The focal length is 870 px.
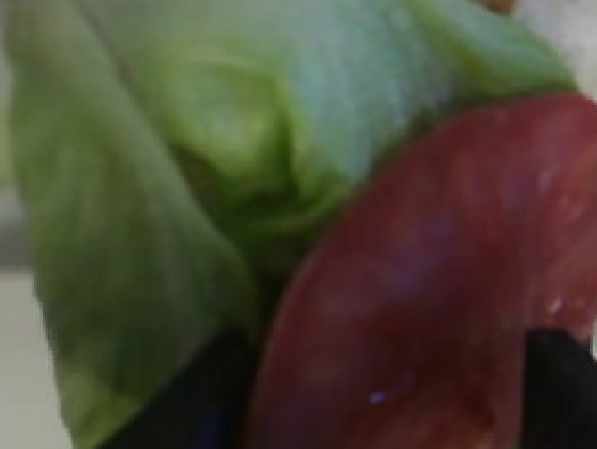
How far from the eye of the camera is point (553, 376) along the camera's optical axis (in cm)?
10.0

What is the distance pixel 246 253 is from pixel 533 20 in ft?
0.176

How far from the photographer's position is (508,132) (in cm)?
11.3

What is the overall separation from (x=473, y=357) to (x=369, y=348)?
0.049 feet

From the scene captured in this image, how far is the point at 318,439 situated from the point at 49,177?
0.153 feet

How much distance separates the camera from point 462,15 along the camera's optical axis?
115 millimetres

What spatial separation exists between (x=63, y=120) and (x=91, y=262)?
18 mm

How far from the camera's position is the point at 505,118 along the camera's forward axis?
0.114 metres

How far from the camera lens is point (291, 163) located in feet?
0.365

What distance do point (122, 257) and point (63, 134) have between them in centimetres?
1.7

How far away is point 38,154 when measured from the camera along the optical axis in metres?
0.114

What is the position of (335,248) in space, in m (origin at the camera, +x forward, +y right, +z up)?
(0.107, 0.005, -0.003)

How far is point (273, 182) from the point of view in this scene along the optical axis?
11.2 centimetres

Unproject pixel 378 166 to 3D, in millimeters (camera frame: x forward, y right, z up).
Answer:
(113, 10, 8)

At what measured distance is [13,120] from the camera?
11.6 centimetres

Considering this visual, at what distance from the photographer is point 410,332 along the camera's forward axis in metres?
0.107

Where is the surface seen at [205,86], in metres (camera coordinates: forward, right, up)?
(0.108, -0.011, 0.017)

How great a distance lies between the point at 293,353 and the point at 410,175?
0.087 feet
